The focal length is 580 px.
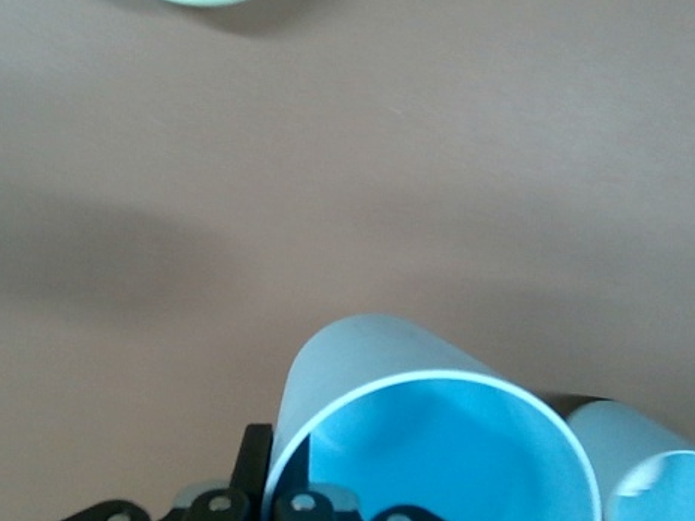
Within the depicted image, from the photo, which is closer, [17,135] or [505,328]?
[17,135]

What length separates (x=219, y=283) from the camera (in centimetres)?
36.9

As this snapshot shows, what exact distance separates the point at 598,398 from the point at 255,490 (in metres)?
0.361

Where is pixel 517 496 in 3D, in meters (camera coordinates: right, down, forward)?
(0.048, 0.067, 0.168)

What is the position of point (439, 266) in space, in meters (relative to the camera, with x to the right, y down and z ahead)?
(0.059, 0.004, 0.385)

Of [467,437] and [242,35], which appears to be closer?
[467,437]

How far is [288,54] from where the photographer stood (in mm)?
340

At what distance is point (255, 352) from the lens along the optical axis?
0.384 m

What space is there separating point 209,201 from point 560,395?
27.8 cm

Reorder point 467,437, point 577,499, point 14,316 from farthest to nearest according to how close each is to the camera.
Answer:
point 14,316, point 467,437, point 577,499

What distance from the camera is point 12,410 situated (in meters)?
0.373

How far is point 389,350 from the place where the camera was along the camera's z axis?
153 millimetres

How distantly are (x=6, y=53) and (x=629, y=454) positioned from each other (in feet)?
1.434

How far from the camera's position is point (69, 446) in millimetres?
385

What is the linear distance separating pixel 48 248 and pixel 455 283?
0.855ft

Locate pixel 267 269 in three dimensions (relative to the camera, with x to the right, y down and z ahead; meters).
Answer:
(-0.051, 0.006, 0.371)

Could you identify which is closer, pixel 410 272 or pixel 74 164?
pixel 74 164

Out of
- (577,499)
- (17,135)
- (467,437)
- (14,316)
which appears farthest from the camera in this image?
(14,316)

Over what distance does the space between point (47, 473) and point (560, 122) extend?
41.3cm

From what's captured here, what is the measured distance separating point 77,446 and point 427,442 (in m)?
0.282

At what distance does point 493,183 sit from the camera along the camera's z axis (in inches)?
14.77

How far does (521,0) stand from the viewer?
1.144 feet

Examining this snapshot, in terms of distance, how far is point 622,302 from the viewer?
1.338 ft
